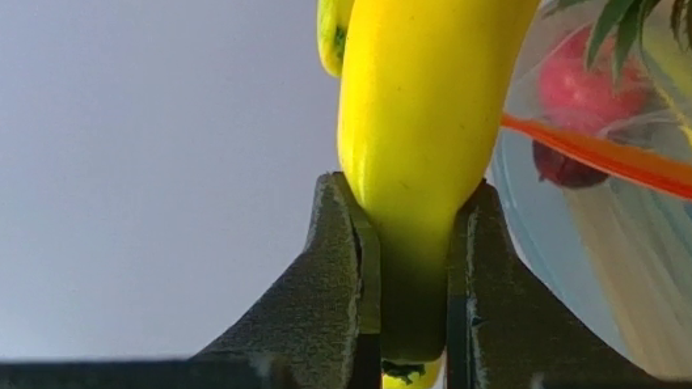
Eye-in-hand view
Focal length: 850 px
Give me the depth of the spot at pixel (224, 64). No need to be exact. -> 78 centimetres
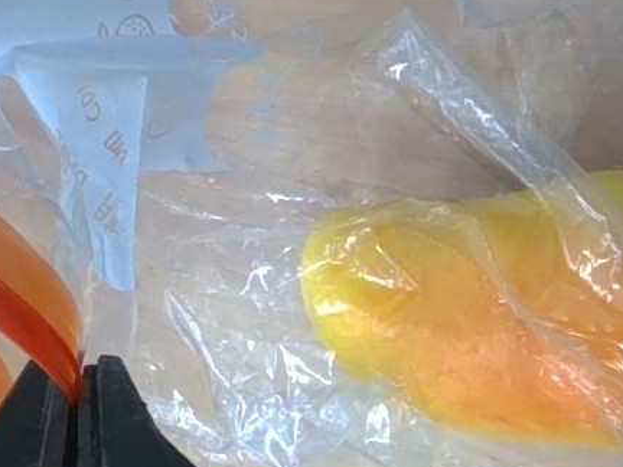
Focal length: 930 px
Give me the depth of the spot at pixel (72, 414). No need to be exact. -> 11 centimetres
